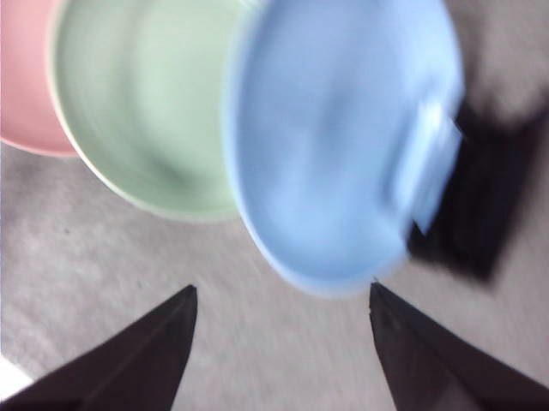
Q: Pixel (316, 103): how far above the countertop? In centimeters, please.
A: 9.9 cm
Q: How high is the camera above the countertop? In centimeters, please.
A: 32.7 cm
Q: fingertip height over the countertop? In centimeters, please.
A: 20.6 cm
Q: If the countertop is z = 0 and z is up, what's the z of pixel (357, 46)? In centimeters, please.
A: 10.0 cm
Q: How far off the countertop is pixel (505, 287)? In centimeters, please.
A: 0.0 cm
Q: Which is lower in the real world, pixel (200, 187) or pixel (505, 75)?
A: Pixel (505, 75)
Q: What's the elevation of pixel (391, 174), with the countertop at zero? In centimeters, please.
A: 5.1 cm
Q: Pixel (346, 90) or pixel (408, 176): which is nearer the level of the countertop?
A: Pixel (408, 176)
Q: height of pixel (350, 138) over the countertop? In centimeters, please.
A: 7.3 cm
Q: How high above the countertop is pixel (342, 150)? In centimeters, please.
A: 7.4 cm
